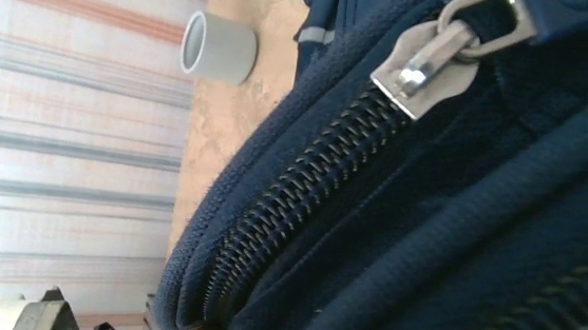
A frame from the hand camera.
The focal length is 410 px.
How wide is the cup, for grasping purposes in inches? Leave out the unit. 3
Which is further off, the zipper or the cup? cup
